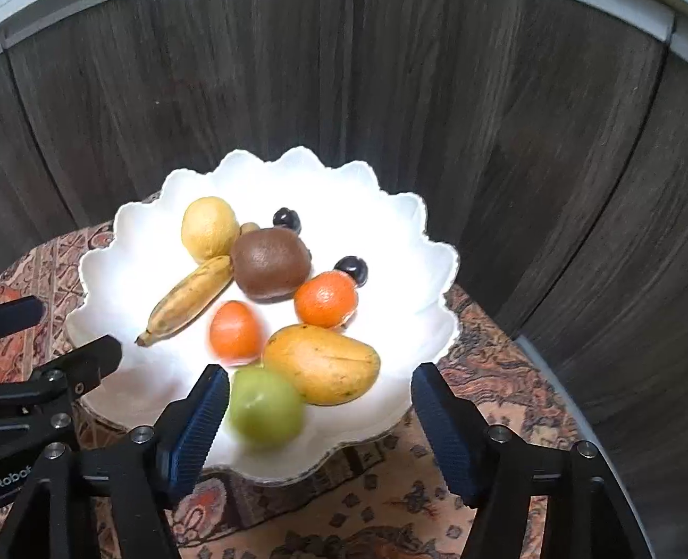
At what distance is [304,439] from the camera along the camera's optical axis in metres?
0.169

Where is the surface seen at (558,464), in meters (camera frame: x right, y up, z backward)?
(0.057, -0.048, -0.062)

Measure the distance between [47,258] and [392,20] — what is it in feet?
1.653

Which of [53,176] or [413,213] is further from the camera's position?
[53,176]

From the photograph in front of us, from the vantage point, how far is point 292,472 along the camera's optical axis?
0.132 metres

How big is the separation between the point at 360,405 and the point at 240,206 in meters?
0.215

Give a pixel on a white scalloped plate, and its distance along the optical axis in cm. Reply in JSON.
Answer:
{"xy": [303, 156], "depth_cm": 29.7}

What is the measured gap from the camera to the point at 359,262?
26.6 centimetres

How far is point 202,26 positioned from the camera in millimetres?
274

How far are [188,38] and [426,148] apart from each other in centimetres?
31.3

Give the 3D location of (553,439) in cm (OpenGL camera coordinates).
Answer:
(16.9, -12.5, -19.9)

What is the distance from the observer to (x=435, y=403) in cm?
9.3

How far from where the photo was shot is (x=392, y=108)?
366 mm

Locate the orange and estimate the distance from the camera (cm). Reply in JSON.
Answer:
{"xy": [235, 331], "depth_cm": 20.3}

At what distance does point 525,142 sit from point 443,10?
0.492ft

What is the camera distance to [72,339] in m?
0.161

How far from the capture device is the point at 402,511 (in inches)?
6.73

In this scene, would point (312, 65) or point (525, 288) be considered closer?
point (525, 288)

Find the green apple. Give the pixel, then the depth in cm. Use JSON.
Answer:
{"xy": [266, 407], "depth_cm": 16.3}

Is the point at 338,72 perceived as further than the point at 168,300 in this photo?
Yes

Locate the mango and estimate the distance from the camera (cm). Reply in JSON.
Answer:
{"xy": [324, 364], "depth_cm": 19.3}
